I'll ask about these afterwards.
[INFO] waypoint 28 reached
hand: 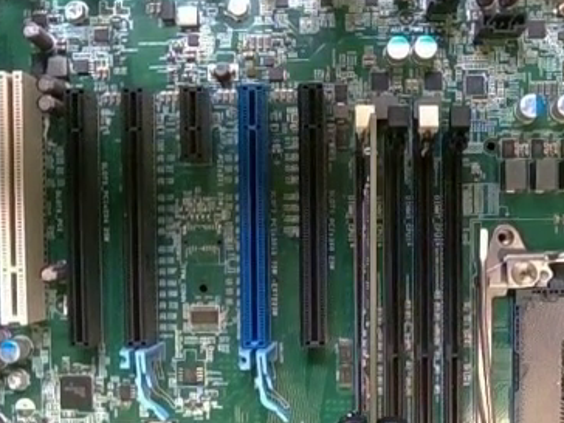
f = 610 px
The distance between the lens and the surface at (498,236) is 21.0 cm.
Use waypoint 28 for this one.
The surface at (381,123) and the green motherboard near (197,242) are 7.7 cm apart.
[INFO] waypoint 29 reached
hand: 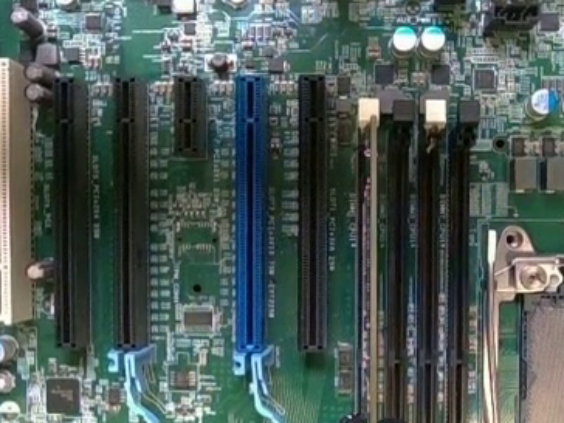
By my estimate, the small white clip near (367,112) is 19.0 cm from the camera.
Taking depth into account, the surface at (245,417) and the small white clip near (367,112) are 11.0 cm apart.
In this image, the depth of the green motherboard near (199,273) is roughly 21.0 cm.
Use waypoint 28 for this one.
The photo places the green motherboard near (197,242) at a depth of 22.0 cm.
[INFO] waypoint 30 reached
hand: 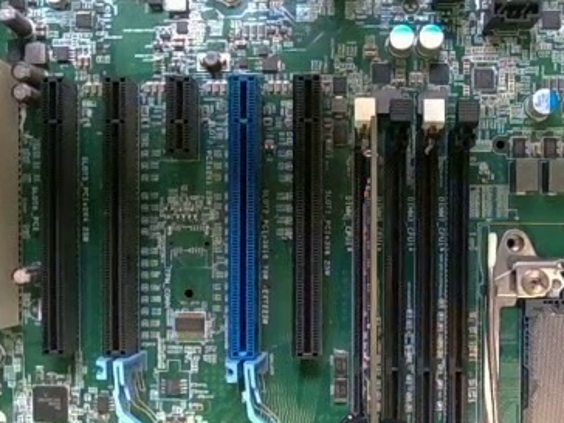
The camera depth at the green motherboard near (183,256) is 20.5 cm.
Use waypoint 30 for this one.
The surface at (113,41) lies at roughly 21.1 cm from the camera.
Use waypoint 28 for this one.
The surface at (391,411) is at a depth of 20.8 cm.
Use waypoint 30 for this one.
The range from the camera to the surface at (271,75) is 20.6 cm.
